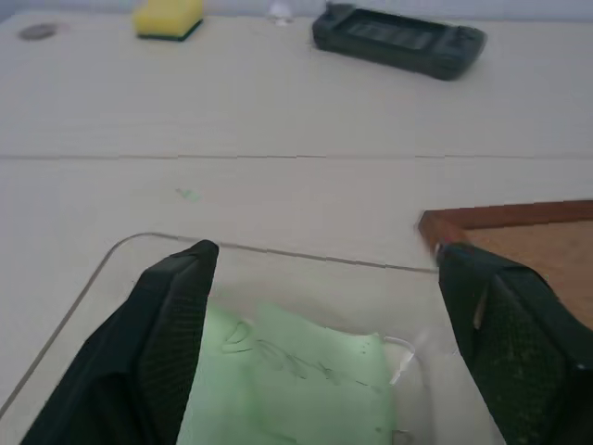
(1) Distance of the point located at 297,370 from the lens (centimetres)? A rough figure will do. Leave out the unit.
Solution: 17
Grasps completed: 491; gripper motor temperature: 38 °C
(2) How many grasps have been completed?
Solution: 491 grasps
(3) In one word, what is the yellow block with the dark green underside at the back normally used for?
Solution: Cleaning
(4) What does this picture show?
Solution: A gripper's two dark fingers reach over a pale surface with a crumpled light green item between them and a few other objects further back.
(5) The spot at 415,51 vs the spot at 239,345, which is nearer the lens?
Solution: spot at 239,345
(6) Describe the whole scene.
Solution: Two dark gripper fingers come in from the bottom of the view, with a light green, wrinkled piece of material with dark marks between them. They are over a pale surface with a brown-edged object at the right. Towards the back are a yellow sponge, a small white item and a dark green, rounded rectangular object.
